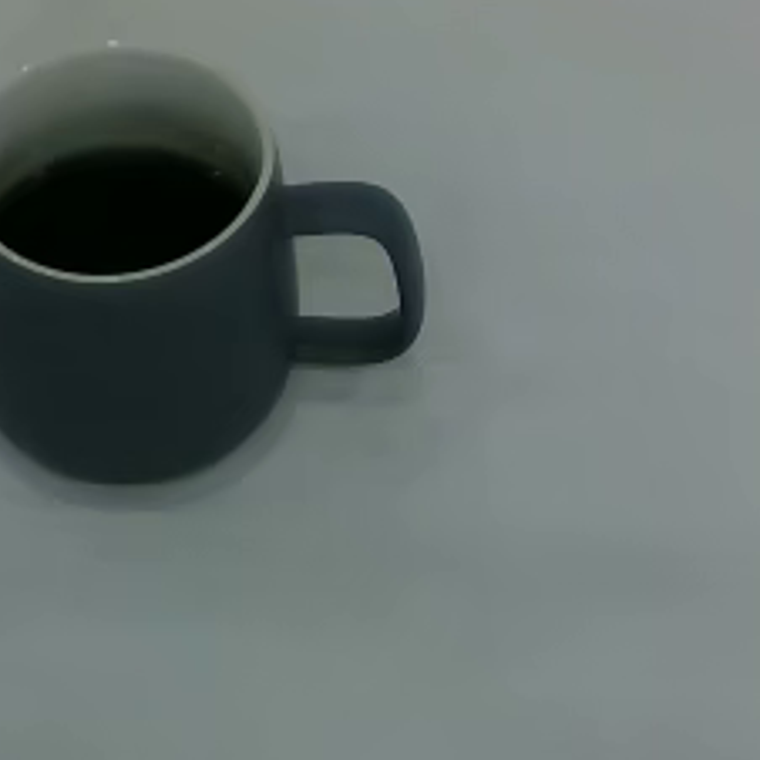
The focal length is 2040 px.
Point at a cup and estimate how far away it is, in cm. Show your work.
Location: (119, 159)
Endpoints: (48, 61), (258, 421)
Span in the image = sqrt((258 - 48)^2 + (421 - 61)^2) = 417 px
True span: about 10.8 cm
Distance = focal length * true span / span in the image = 2040 * 10.8 / 417 = 52.8 cm
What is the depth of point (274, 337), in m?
0.532
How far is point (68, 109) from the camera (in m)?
0.541
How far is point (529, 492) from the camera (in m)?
0.552
